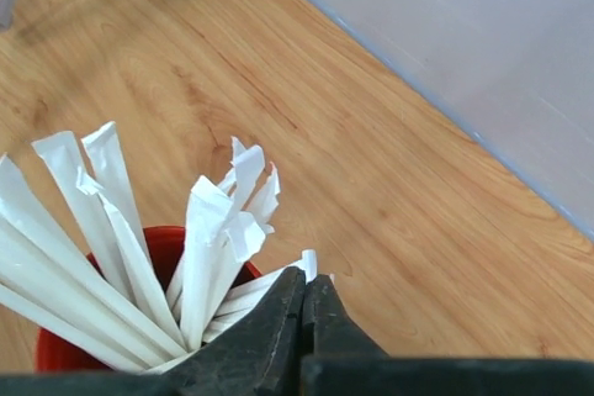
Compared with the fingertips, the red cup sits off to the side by 4.5 in to the left.
